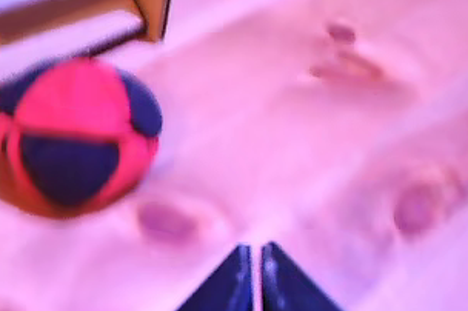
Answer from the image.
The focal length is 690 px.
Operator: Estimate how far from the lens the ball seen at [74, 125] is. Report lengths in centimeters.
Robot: 24.6 centimeters
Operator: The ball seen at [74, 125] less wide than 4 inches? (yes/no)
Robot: yes
